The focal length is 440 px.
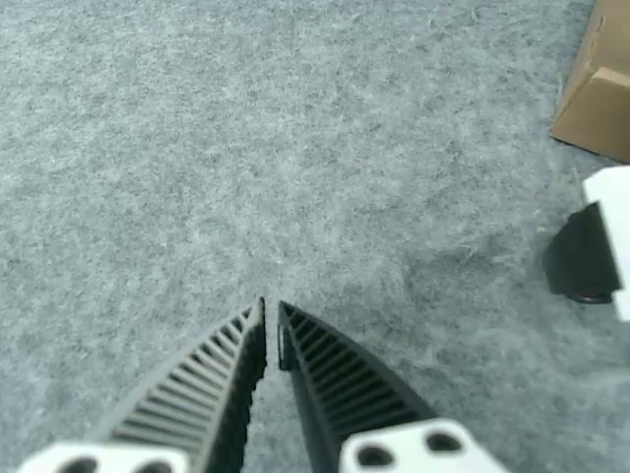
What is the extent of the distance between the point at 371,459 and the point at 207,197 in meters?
0.154

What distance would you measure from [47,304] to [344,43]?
0.190 m

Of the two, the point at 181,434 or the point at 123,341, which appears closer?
the point at 181,434

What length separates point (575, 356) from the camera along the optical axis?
0.166m

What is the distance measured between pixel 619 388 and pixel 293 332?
0.421 feet

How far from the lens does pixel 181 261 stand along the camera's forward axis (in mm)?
194

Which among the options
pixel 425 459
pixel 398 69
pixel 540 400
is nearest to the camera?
pixel 425 459

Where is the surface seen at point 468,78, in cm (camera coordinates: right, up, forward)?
(7.7, 7.9, 22.0)

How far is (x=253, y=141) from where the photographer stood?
0.216 m

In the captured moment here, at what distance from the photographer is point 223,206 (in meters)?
0.202

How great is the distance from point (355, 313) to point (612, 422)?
0.098 m

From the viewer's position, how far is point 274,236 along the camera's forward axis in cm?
19.4

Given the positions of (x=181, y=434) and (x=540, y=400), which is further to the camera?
(x=540, y=400)

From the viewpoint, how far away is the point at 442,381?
6.54 inches

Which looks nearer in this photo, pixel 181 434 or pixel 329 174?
pixel 181 434

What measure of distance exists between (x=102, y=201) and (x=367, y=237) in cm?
12.5

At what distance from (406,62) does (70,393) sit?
8.44 inches

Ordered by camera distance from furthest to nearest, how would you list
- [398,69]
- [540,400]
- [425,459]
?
1. [398,69]
2. [540,400]
3. [425,459]

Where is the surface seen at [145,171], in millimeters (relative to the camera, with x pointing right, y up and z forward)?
(-81, 32, 215)

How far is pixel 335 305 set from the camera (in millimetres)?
178

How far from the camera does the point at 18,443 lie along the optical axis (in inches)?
6.75

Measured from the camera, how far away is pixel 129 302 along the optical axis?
18.9 cm

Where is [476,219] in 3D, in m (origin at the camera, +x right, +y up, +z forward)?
(0.070, 0.008, 0.190)
